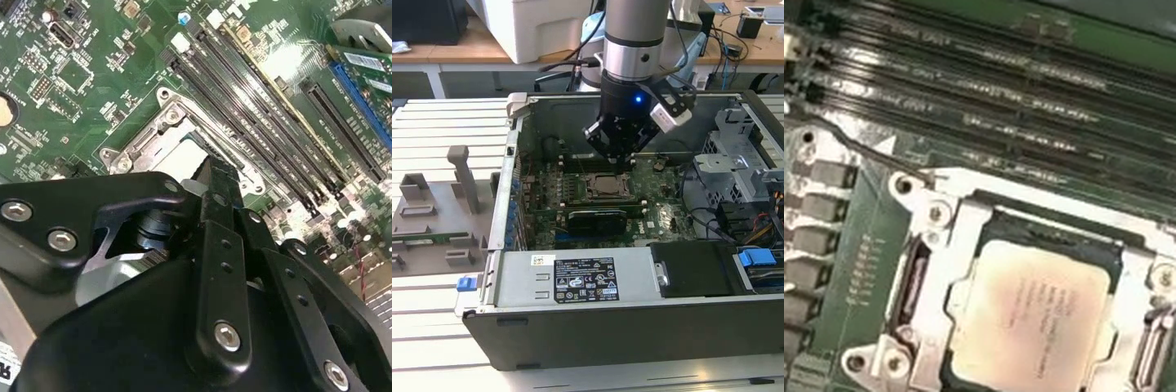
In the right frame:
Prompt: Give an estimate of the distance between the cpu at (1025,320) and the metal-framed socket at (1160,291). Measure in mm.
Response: 41 mm

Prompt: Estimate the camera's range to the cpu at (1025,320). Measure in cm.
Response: 21.7 cm

